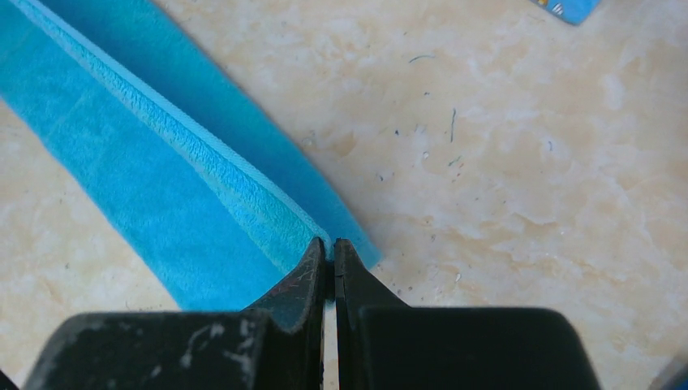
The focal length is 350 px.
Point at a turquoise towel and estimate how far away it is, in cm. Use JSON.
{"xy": [204, 186], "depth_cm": 25.3}
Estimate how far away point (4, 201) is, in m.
0.271
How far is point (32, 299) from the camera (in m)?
0.257
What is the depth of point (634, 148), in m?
0.230
